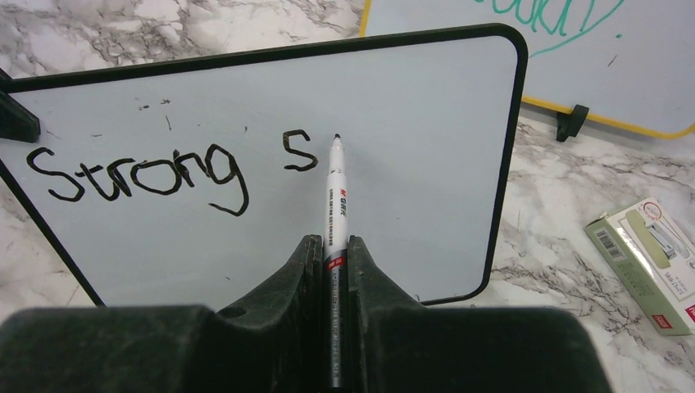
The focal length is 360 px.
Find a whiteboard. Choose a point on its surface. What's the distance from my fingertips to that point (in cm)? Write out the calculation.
Where the fingertips would meet: pixel (337, 244), depth ≈ 14.9 cm
Whiteboard: pixel (160, 249), depth ≈ 23.9 cm
Ahead = object depth - fingertip depth = 23.9 - 14.9 = 9.0 cm
Right of the fingertips ≈ -12.3 cm
Down from the fingertips ≈ 1.5 cm
Total distance = √(ahead² + right² + down²) = √(9.0² + (-12.3)² + 1.5²) = 15.3 cm
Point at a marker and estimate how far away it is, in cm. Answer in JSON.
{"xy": [338, 214], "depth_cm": 14.9}
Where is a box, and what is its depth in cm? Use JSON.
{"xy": [645, 247], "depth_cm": 30.6}
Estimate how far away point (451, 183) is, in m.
0.23
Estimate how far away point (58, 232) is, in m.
0.23
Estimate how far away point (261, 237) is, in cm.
24.2
